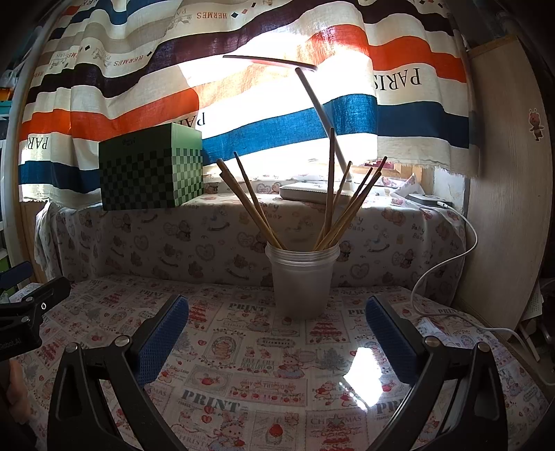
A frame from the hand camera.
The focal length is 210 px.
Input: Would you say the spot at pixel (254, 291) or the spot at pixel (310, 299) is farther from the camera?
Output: spot at pixel (254, 291)
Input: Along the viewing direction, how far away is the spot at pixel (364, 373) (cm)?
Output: 17.1
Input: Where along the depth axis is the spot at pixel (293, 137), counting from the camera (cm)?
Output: 39.4
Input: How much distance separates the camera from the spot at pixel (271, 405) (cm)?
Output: 14.3
